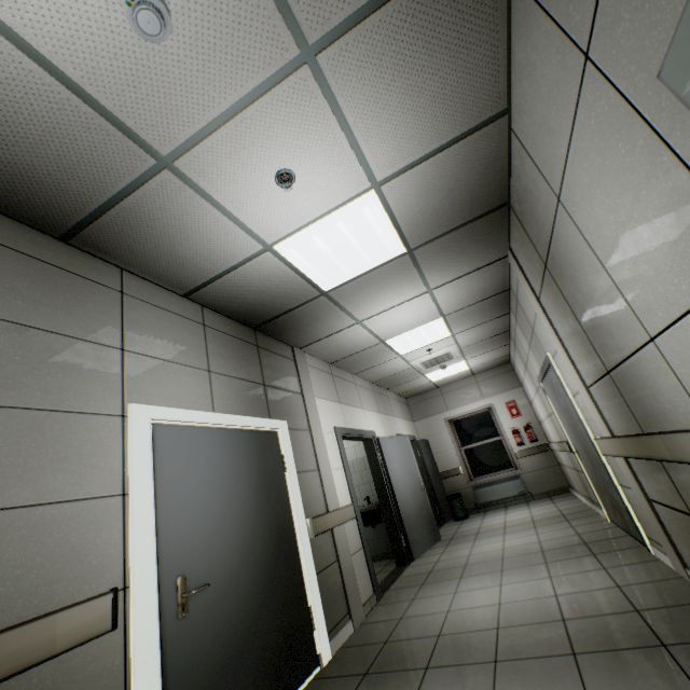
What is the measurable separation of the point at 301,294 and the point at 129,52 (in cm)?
233

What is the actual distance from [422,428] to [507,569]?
5721 mm

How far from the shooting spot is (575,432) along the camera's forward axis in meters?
4.61

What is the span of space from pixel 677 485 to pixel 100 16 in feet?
13.1

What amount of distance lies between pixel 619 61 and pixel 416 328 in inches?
166

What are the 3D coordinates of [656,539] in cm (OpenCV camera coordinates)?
(286, 179, 317)

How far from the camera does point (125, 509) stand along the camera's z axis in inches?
81.2

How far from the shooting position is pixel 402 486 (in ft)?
20.7

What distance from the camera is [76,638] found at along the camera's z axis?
5.26 feet

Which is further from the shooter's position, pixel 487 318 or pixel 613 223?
pixel 487 318

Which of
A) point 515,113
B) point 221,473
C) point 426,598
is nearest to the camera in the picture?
point 515,113

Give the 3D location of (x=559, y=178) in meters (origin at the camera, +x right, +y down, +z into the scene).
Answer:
(1.27, -0.99, 2.05)

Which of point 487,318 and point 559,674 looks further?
point 487,318

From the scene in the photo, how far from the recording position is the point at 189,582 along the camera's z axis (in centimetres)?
222

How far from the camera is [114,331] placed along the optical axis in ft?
8.06

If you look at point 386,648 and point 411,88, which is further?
point 386,648

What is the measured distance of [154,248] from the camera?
2602 millimetres

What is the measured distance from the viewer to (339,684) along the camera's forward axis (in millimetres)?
2641

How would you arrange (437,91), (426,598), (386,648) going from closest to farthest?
1. (437,91)
2. (386,648)
3. (426,598)

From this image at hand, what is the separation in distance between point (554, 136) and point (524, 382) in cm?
704

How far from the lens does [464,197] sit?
2963 millimetres

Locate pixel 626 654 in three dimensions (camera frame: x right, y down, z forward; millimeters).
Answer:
(1695, 1864, 2074)

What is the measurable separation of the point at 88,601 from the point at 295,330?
3.13 m
